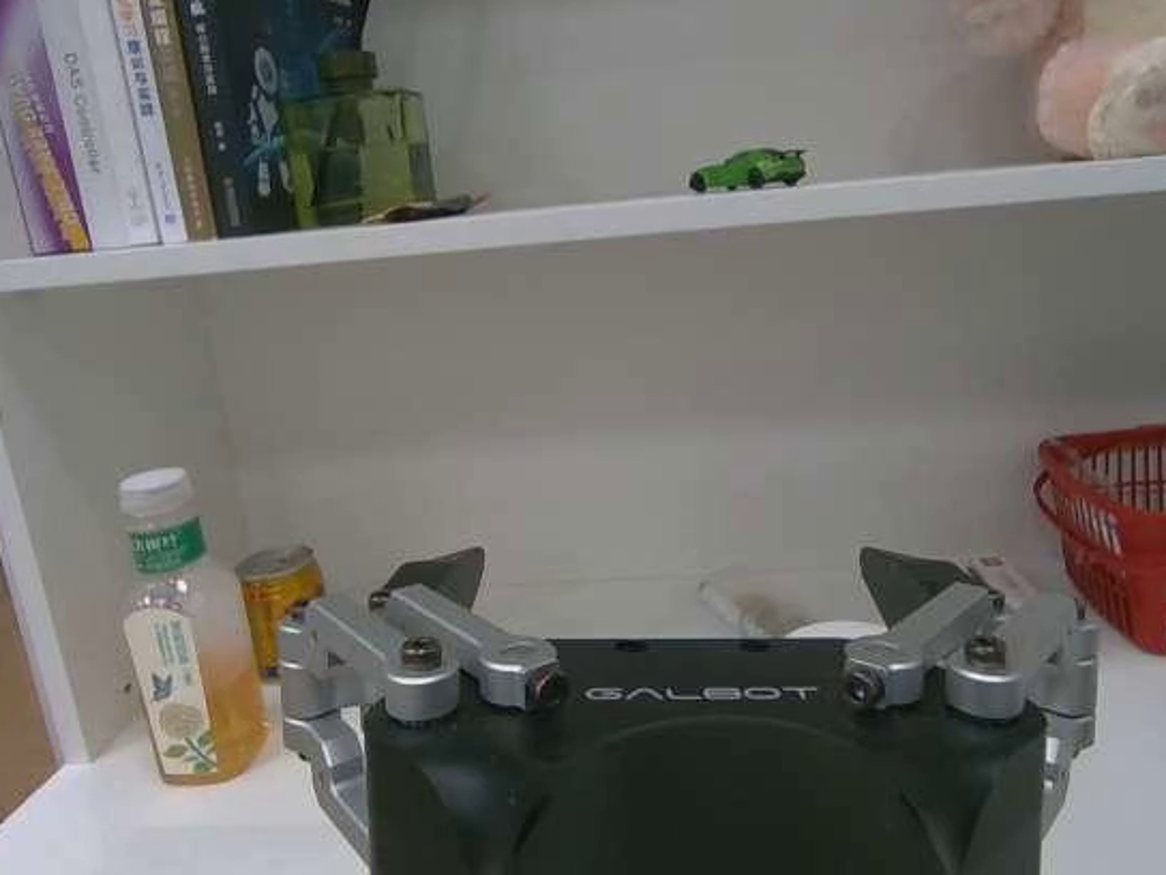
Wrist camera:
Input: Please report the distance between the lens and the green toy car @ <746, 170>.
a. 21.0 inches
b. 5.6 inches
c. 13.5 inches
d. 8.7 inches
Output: a
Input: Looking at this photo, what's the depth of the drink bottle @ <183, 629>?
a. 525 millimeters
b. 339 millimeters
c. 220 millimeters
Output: a
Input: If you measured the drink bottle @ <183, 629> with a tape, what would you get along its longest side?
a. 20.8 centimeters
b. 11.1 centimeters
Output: a
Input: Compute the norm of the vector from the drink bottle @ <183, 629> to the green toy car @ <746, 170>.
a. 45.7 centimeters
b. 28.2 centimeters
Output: a
